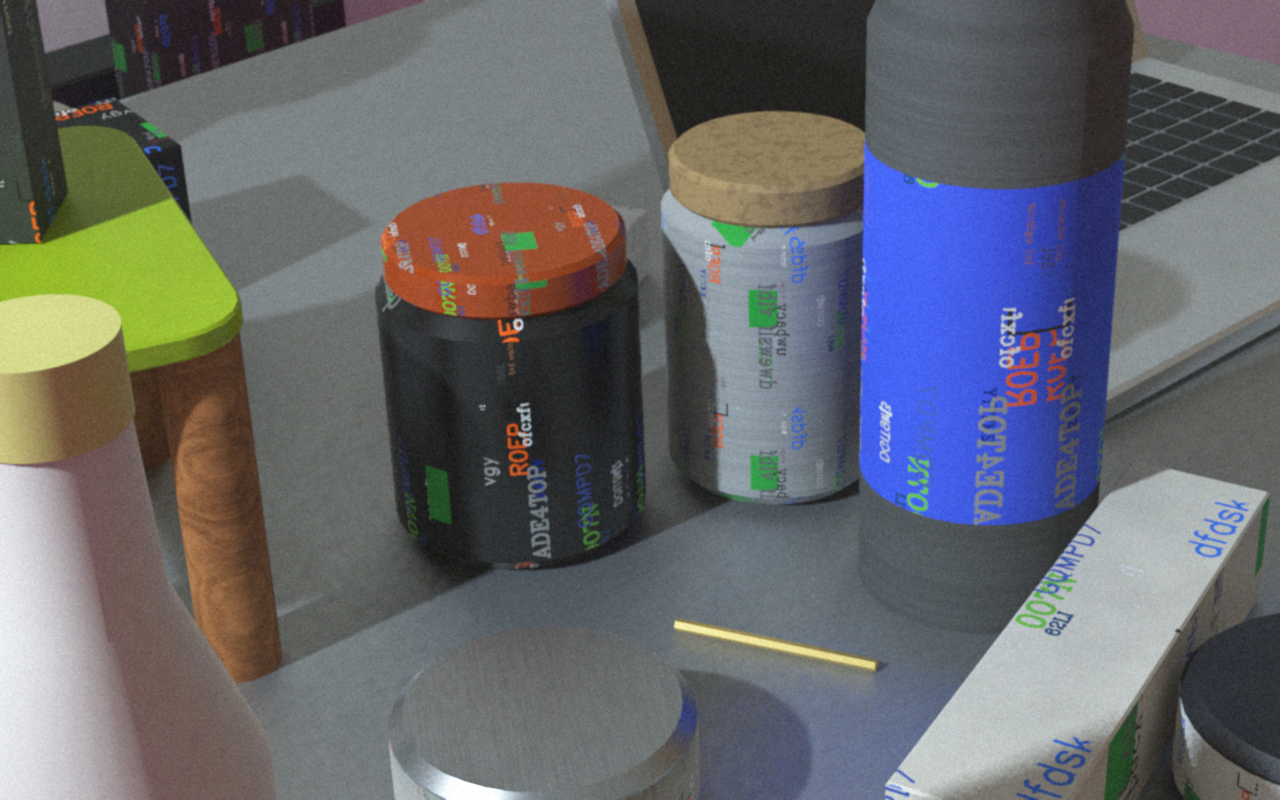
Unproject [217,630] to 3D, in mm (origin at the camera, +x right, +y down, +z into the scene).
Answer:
(-128, 70, 672)

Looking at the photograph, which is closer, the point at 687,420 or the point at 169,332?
the point at 169,332

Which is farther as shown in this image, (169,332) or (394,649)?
(394,649)

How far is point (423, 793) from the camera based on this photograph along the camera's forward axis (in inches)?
23.01

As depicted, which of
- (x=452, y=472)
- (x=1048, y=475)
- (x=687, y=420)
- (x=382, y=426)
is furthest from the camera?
(x=382, y=426)

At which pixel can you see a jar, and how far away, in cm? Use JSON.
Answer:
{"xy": [765, 305], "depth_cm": 72.2}

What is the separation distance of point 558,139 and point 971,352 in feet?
1.518

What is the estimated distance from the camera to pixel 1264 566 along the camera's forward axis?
28.33 inches

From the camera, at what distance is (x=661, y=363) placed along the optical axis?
2.824ft

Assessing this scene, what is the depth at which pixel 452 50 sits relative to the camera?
1.193 meters

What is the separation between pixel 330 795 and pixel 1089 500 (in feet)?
0.815

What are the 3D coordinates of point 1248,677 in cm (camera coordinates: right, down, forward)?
(16.7, 7.6, 60.7)

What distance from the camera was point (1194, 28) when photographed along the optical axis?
125.79 inches

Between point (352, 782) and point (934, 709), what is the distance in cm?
17.2

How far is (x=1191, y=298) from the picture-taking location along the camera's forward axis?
869mm

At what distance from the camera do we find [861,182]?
0.719m

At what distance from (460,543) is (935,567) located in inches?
6.14

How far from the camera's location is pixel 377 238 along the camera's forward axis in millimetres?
976
